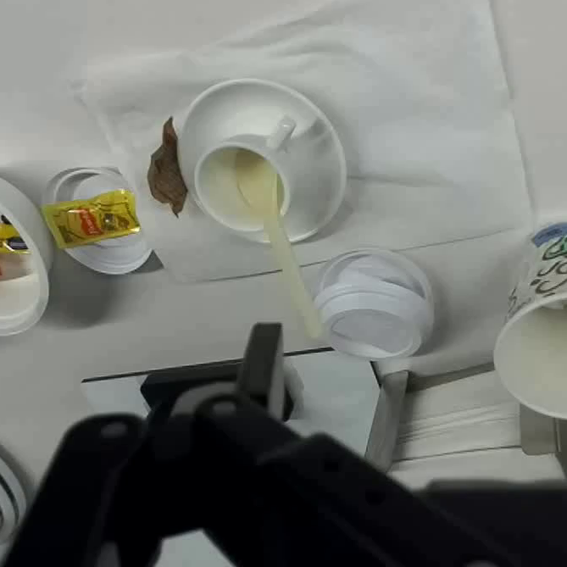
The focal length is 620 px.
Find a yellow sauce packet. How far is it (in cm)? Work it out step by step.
Pixel: (91, 220)
Edge pixels: (49, 228), (134, 210)
Apparent size = √((134 - 49)² + (228 - 210)²) = 87 px
Actual size ≈ 7.2 cm
Depth = focal length × actual size / apparent size = 620 × 7.2 / 87 = 51.3 cm
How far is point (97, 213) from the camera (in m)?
0.481
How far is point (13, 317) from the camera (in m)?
0.529
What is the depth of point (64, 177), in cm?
48.0
